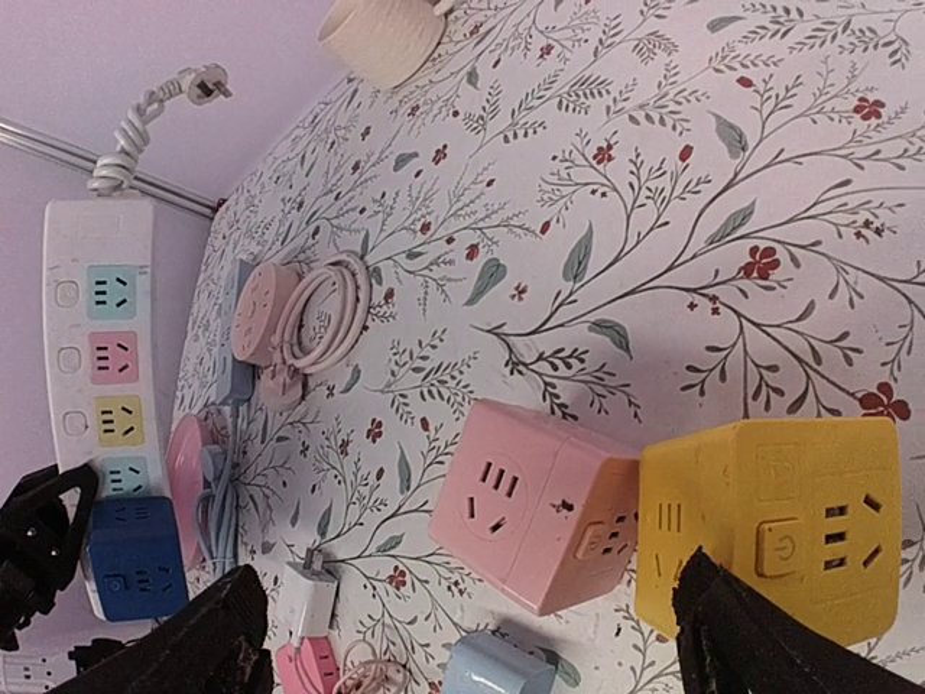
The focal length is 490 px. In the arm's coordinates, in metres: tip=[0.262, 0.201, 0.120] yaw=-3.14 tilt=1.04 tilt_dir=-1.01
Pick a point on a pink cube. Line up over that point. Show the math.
Pink cube: at (541, 500)
Going straight down, the gripper lands at: (667, 552)
Offset right in the image ≈ -0.018 m
Offset up in the image ≈ 0.023 m
Image right, in the arm's axes = (cos(yaw), sin(yaw)) = (cos(-3.14), sin(-3.14)) = (-1.000, -0.002)
Image up, in the arm's axes = (-sin(yaw), cos(yaw)) = (0.002, -1.000)
Move = offset right * image right + offset up * image up = -0.018 * (-1.000, -0.002) + 0.023 * (0.002, -1.000) = (0.018, -0.023) m
Target = tip + move = (0.262, 0.201) + (0.018, -0.023) = (0.280, 0.178) m
Length of the move = sqrt(0.018^2 + (-0.023)^2) = 0.029 m
Lined up to begin with (within 0.02 m)? 0.029 >= 0.02, so no
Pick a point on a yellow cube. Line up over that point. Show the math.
Yellow cube: at (775, 521)
Going straight down, the gripper lands at: (667, 552)
Offset right in the image ≈ 0.056 m
Offset up in the image ≈ 0.009 m
Image right, in the arm's axes = (cos(yaw), sin(yaw)) = (cos(-3.14), sin(-3.14)) = (-1.000, -0.002)
Image up, in the arm's axes = (-sin(yaw), cos(yaw)) = (0.002, -1.000)
Move = offset right * image right + offset up * image up = 0.056 * (-1.000, -0.002) + 0.009 * (0.002, -1.000) = (-0.056, -0.009) m
Target = tip + move = (0.262, 0.201) + (-0.056, -0.009) = (0.206, 0.192) m
Length of the move = sqrt((-0.056)^2 + (-0.009)^2) = 0.057 m
Lined up to begin with (within 0.02 m)? 0.057 >= 0.02, so no
